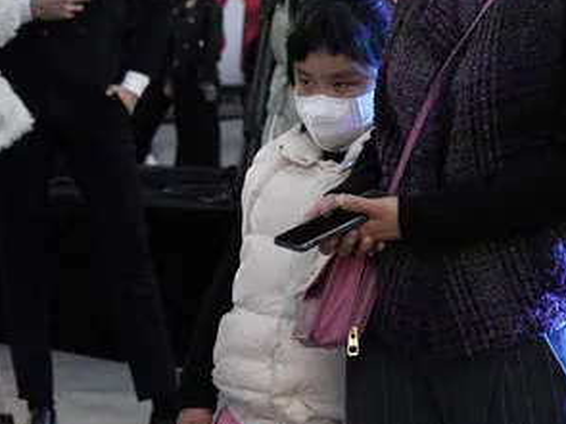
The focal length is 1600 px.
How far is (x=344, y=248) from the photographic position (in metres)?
2.25

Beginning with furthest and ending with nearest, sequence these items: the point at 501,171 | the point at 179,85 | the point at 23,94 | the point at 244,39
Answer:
the point at 244,39
the point at 179,85
the point at 23,94
the point at 501,171

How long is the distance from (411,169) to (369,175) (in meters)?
0.18

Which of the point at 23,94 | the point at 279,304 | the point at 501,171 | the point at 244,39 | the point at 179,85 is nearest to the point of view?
the point at 501,171

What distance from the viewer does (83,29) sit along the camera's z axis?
4877mm

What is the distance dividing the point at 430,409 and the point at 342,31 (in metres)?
0.67

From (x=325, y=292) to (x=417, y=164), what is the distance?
241 mm

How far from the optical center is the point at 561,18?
2.21m

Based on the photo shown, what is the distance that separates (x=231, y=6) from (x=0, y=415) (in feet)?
43.2

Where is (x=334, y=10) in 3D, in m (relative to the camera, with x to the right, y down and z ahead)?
(0.09, -0.33, 2.65)

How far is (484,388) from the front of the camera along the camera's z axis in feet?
7.41

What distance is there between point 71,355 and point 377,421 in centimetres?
419

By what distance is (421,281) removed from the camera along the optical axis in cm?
228

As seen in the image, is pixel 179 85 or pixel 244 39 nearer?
pixel 179 85

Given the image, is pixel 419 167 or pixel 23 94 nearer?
pixel 419 167

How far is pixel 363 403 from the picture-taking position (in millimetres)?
2391

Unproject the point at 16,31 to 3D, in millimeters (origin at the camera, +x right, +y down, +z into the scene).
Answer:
(-773, -524, 4668)

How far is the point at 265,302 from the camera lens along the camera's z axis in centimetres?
266

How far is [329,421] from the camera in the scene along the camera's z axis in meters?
2.63

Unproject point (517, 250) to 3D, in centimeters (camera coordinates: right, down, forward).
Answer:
(33, 5, 226)

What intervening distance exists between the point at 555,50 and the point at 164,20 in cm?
299

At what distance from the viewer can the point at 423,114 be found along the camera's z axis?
2.29 meters

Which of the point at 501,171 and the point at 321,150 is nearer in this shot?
the point at 501,171
